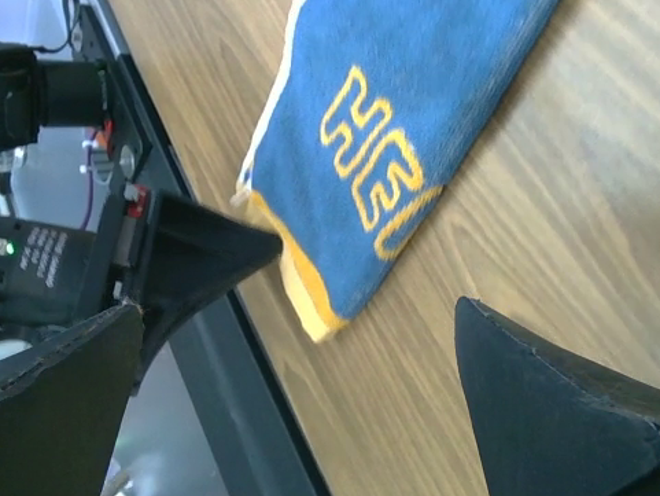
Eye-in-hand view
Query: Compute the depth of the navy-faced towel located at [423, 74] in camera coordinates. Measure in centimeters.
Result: 22.8
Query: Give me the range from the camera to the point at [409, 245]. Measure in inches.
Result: 10.2
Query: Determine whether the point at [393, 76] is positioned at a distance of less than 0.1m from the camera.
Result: No.
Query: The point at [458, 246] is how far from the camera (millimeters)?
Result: 238
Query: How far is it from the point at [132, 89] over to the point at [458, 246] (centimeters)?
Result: 37.1
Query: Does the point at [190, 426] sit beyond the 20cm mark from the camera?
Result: Yes.
